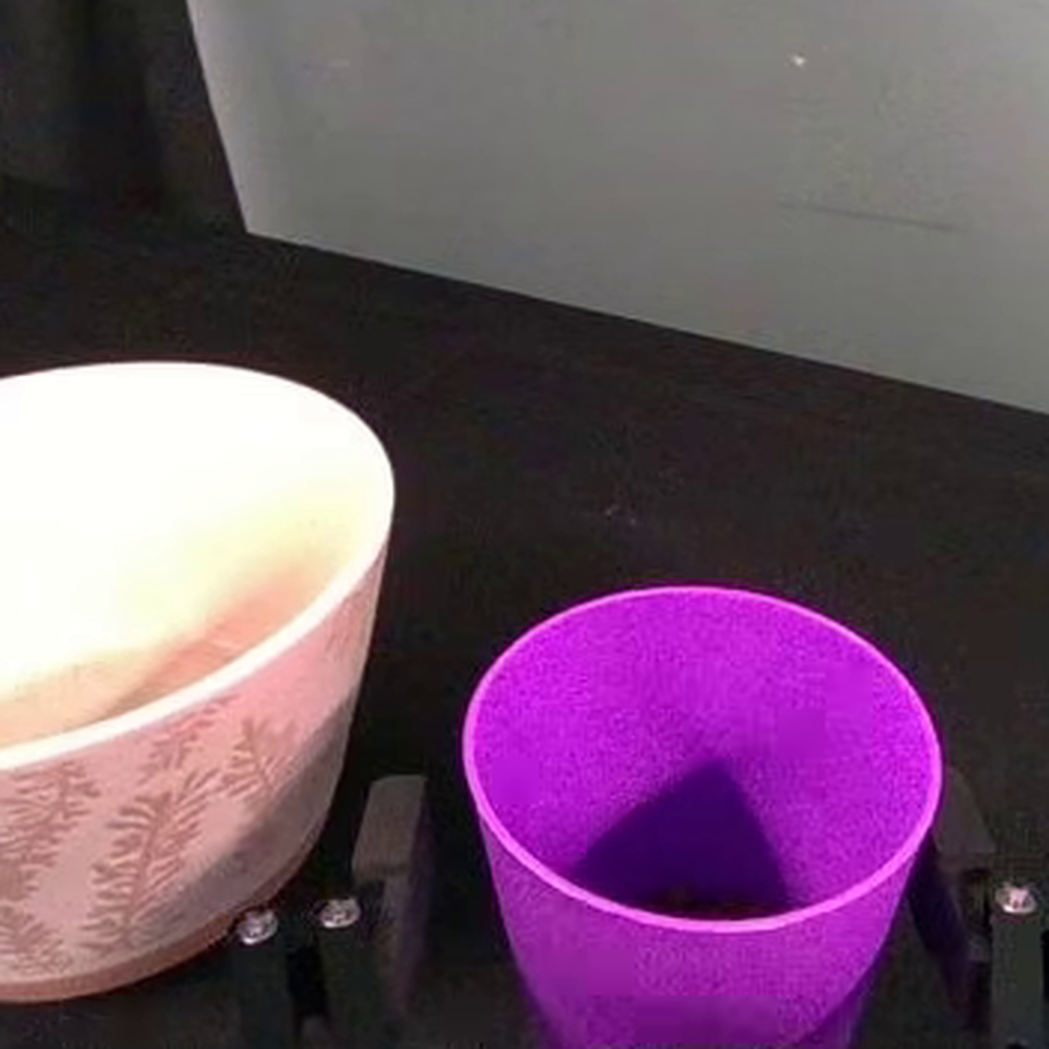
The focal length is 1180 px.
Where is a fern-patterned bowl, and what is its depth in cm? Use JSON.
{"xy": [7, 660], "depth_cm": 27.2}
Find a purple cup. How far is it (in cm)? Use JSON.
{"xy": [701, 770], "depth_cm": 16.7}
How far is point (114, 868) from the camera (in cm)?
18.7
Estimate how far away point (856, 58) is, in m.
0.683
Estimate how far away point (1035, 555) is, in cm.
33.0
